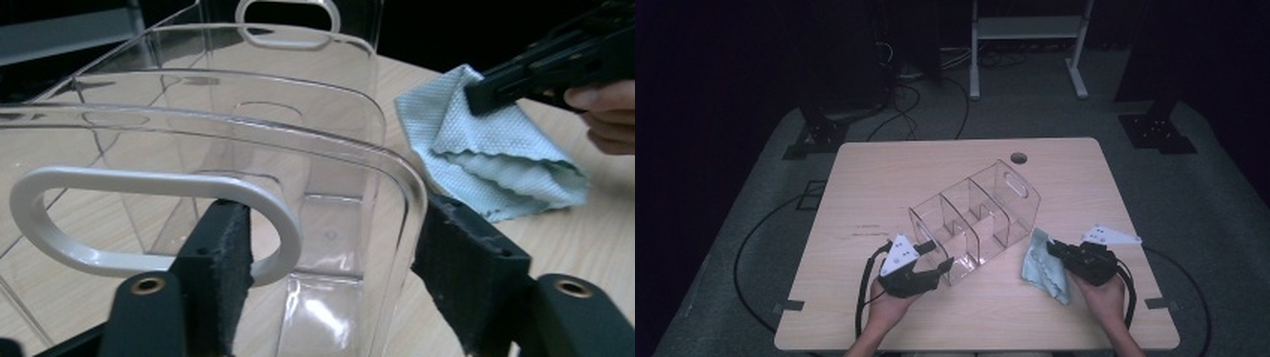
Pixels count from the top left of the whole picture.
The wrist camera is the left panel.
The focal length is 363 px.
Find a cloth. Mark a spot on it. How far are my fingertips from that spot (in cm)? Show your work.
Where the fingertips would meet: at (334, 219), depth ≈ 11.4 cm
Cloth: at (490, 162), depth ≈ 27.8 cm
Forward = object depth - fingertip depth = 27.8 - 11.4 = 16.4 cm
Right of the fingertips ≈ 13.5 cm
Down from the fingertips ≈ -3.3 cm
Total distance = √(forward² + right² + down²) = √(16.4² + 13.5² + (-3.3)²) = 21.5 cm
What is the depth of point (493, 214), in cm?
28.2
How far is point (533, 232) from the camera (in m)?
0.269
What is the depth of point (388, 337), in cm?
20.2
